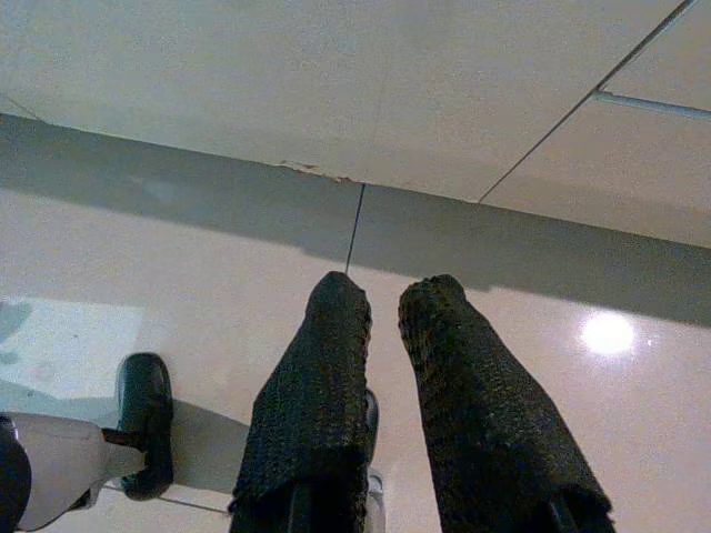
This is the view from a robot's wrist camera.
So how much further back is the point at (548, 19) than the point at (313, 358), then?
20 centimeters

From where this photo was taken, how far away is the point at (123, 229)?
68 centimeters

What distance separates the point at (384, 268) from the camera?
66 centimeters

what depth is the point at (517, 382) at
7 centimeters

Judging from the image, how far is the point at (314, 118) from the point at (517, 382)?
42 centimeters

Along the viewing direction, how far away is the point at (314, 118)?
45 centimeters

